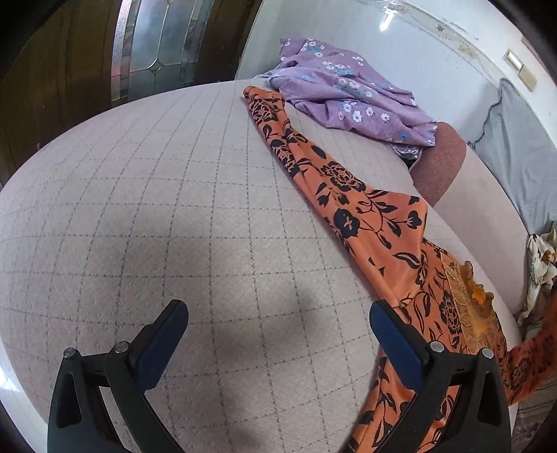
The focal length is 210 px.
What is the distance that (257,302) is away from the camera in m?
0.15

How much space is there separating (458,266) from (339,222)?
29.3 centimetres

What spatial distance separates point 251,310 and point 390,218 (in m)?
0.20

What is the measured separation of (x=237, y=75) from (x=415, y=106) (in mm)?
736

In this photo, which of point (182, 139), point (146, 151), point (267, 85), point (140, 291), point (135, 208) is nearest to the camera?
point (140, 291)

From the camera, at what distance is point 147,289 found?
0.399ft

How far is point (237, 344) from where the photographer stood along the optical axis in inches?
4.87

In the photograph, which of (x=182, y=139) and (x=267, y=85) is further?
(x=267, y=85)

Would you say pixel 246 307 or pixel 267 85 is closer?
pixel 246 307

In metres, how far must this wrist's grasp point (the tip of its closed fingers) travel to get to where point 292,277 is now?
0.04

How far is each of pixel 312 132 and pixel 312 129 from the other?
0.01 meters

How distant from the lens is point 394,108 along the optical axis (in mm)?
390

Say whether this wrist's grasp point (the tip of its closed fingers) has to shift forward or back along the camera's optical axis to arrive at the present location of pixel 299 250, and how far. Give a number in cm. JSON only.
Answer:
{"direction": "forward", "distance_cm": 5.8}

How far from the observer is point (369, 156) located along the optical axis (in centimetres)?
38.0

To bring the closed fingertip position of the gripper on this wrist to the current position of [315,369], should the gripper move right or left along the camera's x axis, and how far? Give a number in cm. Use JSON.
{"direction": "right", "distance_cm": 2.7}

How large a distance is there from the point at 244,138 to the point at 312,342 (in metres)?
0.26

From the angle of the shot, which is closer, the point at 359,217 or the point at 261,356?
the point at 261,356

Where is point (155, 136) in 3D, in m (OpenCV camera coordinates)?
(-0.155, -0.129, 0.215)

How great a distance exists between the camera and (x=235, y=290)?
14.6 cm

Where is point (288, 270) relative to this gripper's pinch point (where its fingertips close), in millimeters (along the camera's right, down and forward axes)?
(9, -9, 41)

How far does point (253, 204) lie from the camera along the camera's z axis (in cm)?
20.2

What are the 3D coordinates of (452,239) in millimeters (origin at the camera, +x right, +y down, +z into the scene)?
(408, 3, 378)

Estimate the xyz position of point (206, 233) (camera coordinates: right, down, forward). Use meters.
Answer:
(-0.057, -0.004, 0.165)

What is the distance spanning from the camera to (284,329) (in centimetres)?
14.1

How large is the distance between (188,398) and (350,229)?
187 millimetres

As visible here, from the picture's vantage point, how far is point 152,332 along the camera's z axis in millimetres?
71

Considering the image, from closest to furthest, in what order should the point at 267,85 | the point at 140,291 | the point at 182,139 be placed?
the point at 140,291 < the point at 182,139 < the point at 267,85
